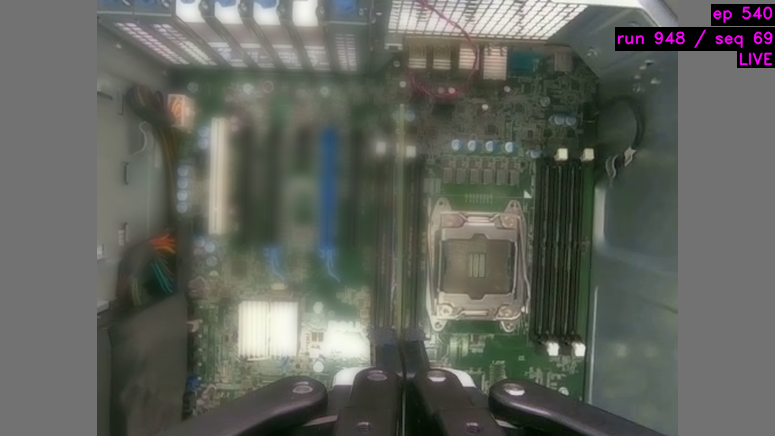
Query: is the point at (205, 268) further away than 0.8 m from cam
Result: no
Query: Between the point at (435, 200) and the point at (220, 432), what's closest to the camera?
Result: the point at (220, 432)
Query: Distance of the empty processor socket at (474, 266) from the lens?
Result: roughly 0.355 m
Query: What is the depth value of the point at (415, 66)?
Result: roughly 0.330 m
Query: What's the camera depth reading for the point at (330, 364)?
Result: roughly 0.356 m
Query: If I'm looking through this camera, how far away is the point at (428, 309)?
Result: roughly 0.357 m
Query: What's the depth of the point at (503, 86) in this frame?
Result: roughly 0.351 m
